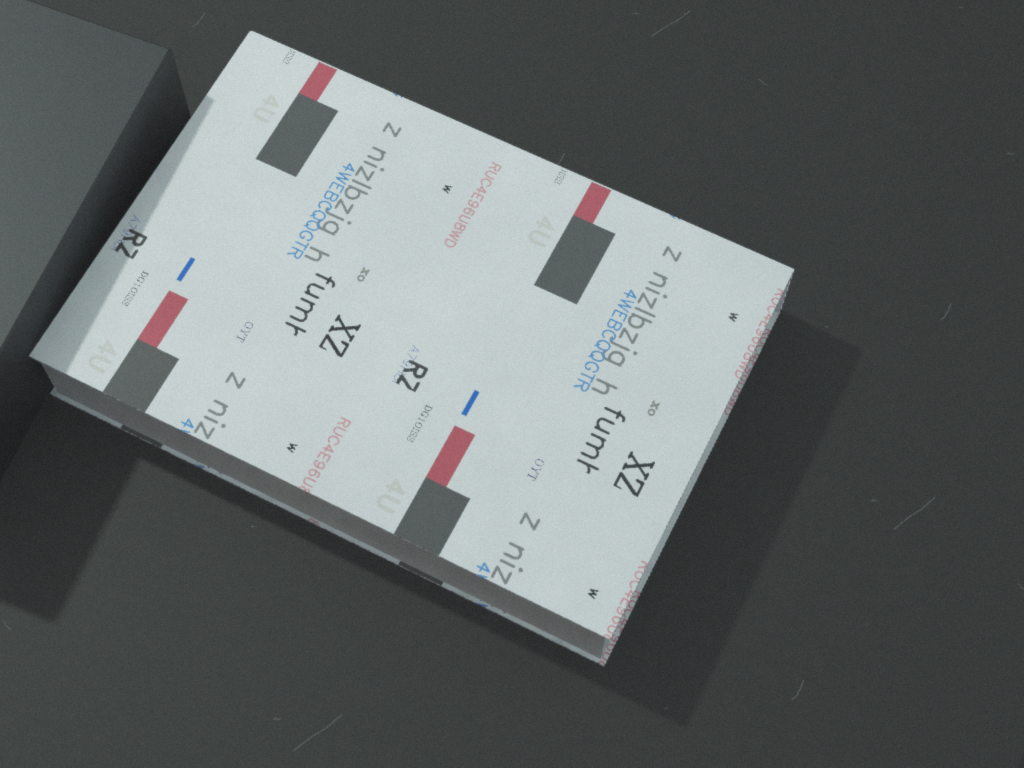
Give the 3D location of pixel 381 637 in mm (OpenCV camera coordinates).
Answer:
(-43, 84, 600)

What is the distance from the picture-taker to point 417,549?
1.932 feet

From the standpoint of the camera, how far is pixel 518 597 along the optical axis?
0.581 m

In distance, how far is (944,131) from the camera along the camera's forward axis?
683mm

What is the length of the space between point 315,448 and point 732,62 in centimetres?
23.2

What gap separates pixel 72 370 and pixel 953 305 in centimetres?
31.1

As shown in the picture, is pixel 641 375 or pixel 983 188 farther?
pixel 983 188

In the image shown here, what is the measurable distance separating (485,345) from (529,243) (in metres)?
0.042

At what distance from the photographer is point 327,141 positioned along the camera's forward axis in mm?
640

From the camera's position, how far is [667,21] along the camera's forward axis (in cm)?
70.2

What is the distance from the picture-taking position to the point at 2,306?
59.0 centimetres

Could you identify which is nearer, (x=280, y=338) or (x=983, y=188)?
(x=280, y=338)

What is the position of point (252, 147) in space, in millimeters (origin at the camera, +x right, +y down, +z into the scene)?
(-92, -84, 639)

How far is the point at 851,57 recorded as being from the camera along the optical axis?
69.6 cm

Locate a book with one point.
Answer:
(419,340)

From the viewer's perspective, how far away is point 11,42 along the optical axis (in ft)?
2.075

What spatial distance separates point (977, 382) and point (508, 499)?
0.179 metres
